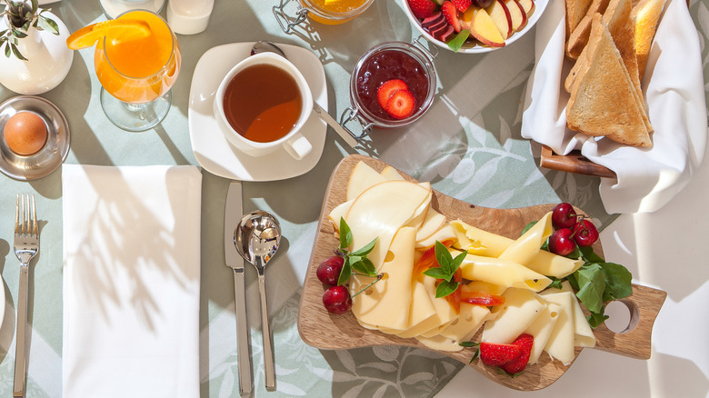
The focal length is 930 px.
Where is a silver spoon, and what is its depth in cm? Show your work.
Pixel: (259, 253)
Edges: (255, 212), (270, 390)
Apparent size = √((270 - 255)² + (390 - 212)²) = 179 px
Actual size ≈ 18.2 cm
Depth = focal length · actual size / apparent size = 930 · 18.2 / 179 = 94.6 cm
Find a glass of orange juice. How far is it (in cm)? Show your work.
Pixel: (133, 66)
Edges: (121, 14), (147, 129)
Apparent size = √((147 - 121)² + (129 - 14)²) = 118 px
Actual size ≈ 11.0 cm
Depth = focal length · actual size / apparent size = 930 · 11.0 / 118 = 86.7 cm
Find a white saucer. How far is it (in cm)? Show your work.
Pixel: (214, 137)
Edges: (191, 95), (324, 146)
Apparent size = √((324 - 191)² + (146 - 95)²) = 142 px
Actual size ≈ 14.5 cm
Depth = focal length · actual size / apparent size = 930 · 14.5 / 142 = 95.0 cm
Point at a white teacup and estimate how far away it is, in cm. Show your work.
Pixel: (294, 133)
Edges: (246, 58), (295, 158)
Apparent size = √((295 - 246)² + (158 - 58)²) = 111 px
Actual size ≈ 10.9 cm
Depth = focal length · actual size / apparent size = 930 · 10.9 / 111 = 91.3 cm
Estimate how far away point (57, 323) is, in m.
0.924
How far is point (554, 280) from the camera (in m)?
0.944
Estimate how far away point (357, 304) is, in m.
0.909
